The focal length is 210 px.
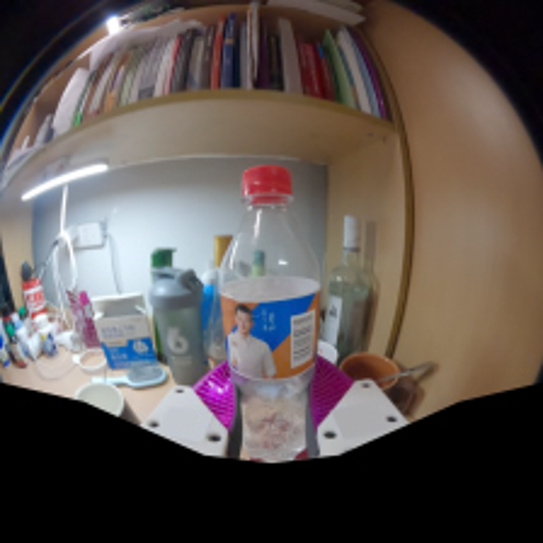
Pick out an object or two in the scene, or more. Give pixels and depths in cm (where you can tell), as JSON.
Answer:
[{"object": "books", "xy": [219, 54]}, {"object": "bottle", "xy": [270, 316], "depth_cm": 8.3}]

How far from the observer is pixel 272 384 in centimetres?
9.0

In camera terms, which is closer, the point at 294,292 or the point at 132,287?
the point at 294,292

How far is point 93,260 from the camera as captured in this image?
20.06 inches

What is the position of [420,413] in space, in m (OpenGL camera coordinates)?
(0.254, -0.246, -0.222)

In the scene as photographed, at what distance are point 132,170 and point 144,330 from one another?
19.00 inches

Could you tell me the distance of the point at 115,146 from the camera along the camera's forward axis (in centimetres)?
26.0

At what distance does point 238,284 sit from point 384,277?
0.324 m

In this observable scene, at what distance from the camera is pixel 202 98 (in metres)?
0.188

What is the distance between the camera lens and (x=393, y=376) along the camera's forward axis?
0.837ft

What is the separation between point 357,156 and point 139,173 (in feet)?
1.973

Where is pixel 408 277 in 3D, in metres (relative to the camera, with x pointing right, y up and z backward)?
(0.224, -0.012, -0.298)

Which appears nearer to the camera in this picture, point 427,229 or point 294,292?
point 294,292

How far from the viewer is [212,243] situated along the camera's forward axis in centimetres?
58.6

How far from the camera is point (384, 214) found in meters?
0.320

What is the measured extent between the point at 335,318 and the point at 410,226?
0.205m

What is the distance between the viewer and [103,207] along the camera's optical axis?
489mm
